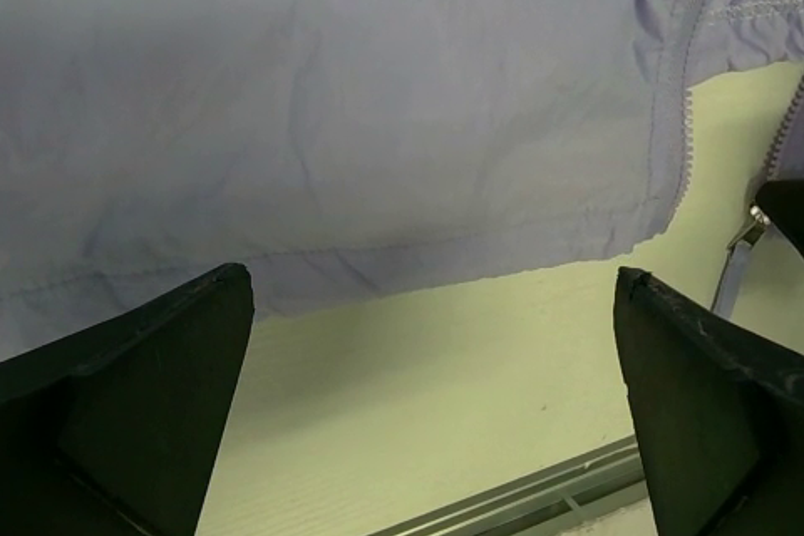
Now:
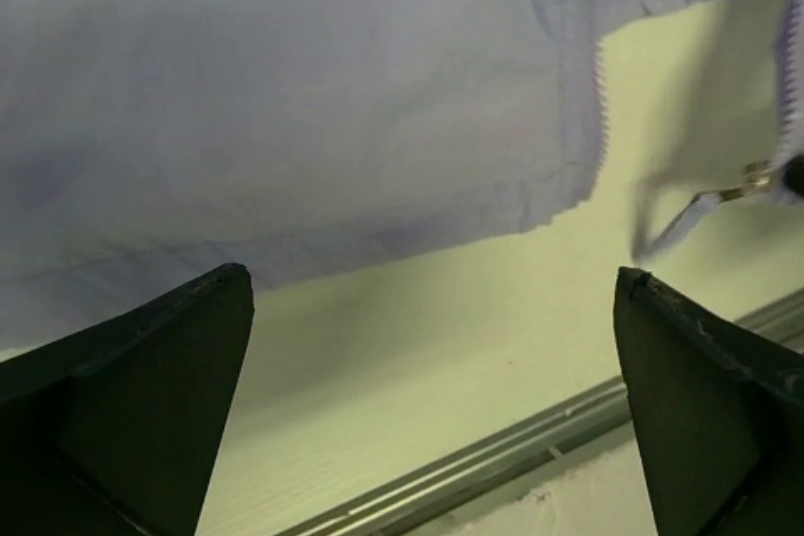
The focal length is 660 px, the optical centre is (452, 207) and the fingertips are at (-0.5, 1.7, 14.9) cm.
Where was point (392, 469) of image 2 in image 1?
[417, 505]
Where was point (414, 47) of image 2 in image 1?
[526, 84]
